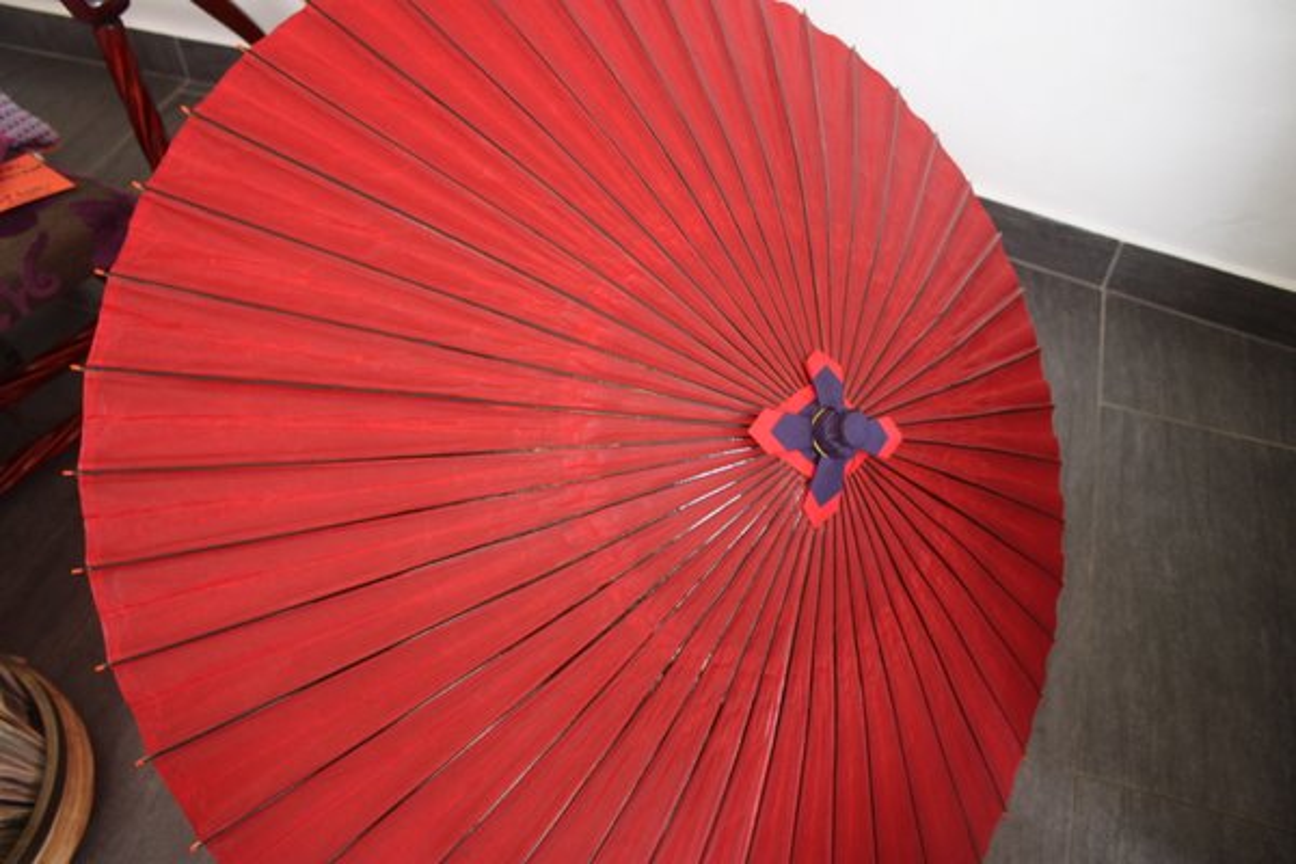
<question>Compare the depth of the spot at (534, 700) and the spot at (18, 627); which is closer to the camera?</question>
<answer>the spot at (534, 700)</answer>
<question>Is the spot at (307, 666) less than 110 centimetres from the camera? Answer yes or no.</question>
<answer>yes</answer>
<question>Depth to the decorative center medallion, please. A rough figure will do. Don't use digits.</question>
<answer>ninety-three centimetres</answer>
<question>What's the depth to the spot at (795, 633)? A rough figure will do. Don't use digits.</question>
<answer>ninety-four centimetres</answer>
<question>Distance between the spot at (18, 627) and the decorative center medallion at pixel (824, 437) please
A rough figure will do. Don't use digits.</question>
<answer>eighty-nine centimetres</answer>
